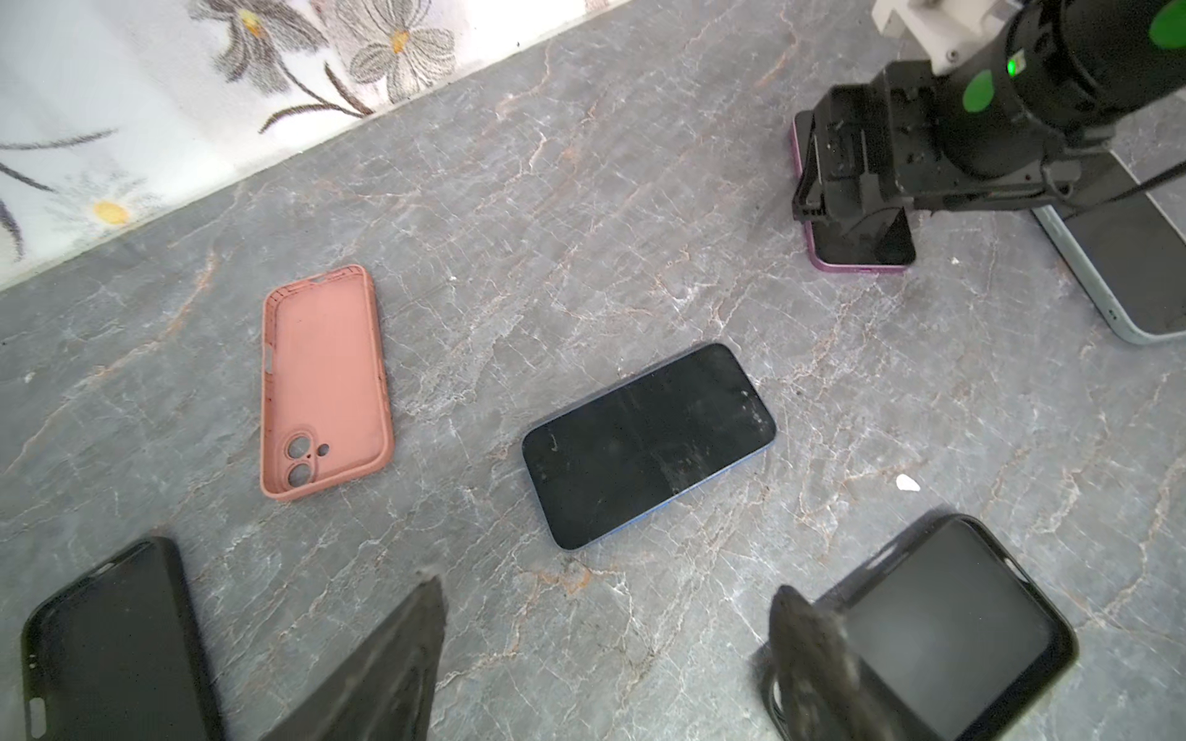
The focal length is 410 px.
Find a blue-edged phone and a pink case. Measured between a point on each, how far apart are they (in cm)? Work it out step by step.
Blue-edged phone: pixel (615, 456), depth ≈ 24.5 cm
Pink case: pixel (327, 405), depth ≈ 27.2 cm
Offset in the image plane ≈ 19.1 cm
Depth offset = 27.2 - 24.5 = 2.7 cm
Straight-line distance = √(offset in the image plane² + depth offset²) = √(19.1² + 2.7²) = 19.3 cm
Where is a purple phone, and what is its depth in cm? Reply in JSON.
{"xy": [850, 258], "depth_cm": 29.4}
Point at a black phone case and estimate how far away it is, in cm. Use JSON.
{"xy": [150, 698], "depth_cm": 21.2}
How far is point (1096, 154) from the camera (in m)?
0.173
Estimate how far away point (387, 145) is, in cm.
36.8
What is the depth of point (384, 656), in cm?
7.0
